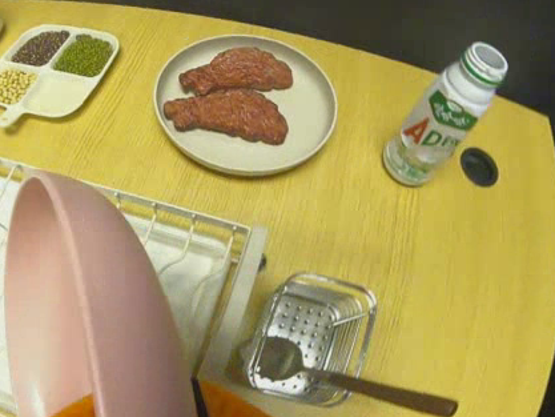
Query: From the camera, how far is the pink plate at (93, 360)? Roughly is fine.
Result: about 3 inches
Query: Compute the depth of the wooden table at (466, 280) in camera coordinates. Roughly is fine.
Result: about 17 inches
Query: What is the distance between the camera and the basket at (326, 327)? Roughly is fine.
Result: about 15 inches
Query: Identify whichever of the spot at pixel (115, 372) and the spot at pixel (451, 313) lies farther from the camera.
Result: the spot at pixel (451, 313)
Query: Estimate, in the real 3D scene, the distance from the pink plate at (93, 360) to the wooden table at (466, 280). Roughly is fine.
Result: about 17 inches
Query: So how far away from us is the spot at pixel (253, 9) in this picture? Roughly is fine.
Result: about 22 inches
